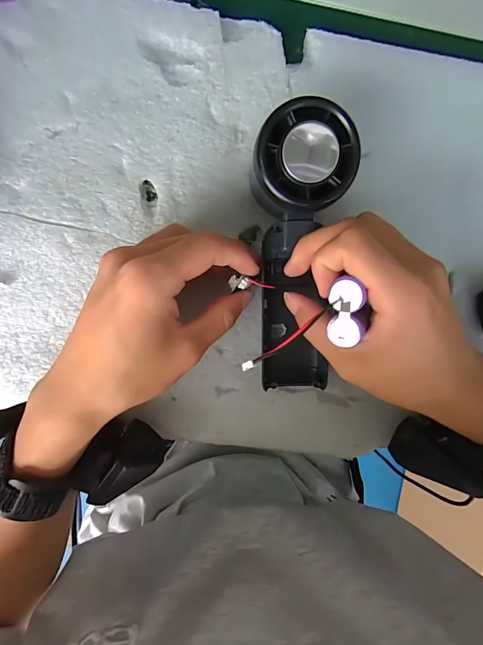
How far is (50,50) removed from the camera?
211mm

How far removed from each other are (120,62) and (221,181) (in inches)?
3.66

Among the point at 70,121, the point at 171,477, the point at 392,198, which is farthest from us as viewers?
the point at 171,477

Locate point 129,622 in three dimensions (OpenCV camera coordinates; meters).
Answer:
(-0.066, 0.175, 0.203)

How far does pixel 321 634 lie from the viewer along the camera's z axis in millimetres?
199

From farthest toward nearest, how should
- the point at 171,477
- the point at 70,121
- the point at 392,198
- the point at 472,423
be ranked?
the point at 171,477 → the point at 392,198 → the point at 70,121 → the point at 472,423

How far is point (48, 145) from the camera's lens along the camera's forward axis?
0.218m

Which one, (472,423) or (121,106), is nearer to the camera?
(472,423)

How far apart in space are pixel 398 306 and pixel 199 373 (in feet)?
0.444

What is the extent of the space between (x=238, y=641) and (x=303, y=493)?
0.185 meters

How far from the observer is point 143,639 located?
0.633ft

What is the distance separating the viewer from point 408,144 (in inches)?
9.32

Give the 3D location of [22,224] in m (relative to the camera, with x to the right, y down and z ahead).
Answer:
(-0.139, -0.062, 0.220)

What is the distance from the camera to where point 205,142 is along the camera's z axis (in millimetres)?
226

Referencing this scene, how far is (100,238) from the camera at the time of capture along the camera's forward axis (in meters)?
0.226

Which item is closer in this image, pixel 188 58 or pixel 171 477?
pixel 188 58

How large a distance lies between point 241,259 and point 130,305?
6.7 cm

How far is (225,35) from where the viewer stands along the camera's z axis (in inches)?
8.65

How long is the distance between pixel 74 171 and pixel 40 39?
7.8cm

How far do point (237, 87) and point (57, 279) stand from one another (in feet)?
0.559

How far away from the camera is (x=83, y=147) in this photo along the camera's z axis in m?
0.219

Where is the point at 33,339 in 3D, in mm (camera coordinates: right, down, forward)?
(-138, 11, 230)
